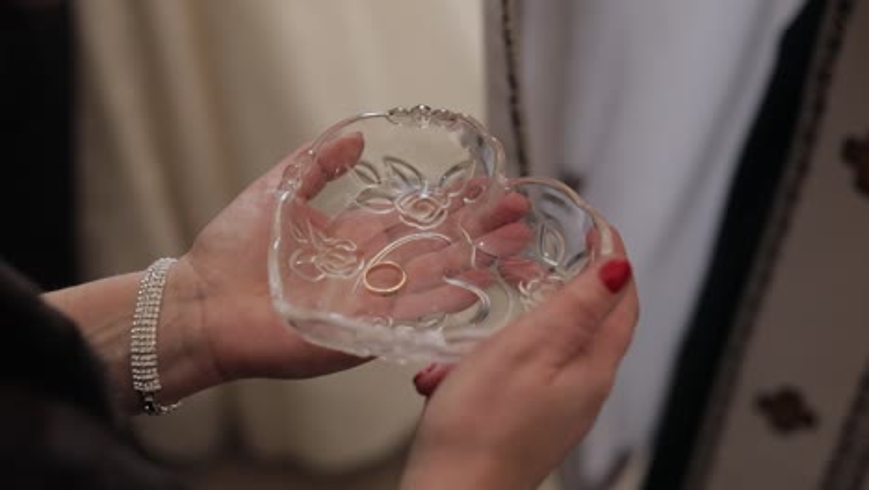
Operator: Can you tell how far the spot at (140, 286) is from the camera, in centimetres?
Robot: ~59.1 cm
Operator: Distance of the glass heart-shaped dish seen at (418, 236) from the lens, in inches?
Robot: ~23.8 in
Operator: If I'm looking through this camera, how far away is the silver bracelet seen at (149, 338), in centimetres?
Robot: ~58.0 cm
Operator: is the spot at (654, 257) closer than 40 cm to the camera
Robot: nope
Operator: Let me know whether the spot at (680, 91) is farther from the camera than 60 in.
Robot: nope
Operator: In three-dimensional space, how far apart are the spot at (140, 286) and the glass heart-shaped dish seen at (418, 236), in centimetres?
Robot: ~11.5 cm
